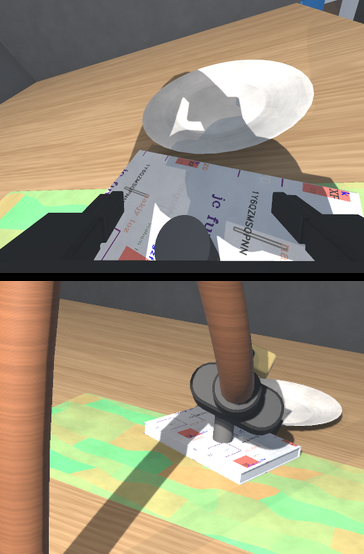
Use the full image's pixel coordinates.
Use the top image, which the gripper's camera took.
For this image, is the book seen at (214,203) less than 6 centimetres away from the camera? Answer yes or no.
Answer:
no
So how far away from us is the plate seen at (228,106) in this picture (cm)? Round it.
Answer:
25 centimetres
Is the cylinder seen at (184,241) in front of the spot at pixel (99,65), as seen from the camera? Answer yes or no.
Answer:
yes
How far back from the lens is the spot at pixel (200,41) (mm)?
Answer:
575 millimetres
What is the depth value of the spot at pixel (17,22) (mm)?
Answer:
735 millimetres
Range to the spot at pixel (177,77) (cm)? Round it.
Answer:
40 centimetres
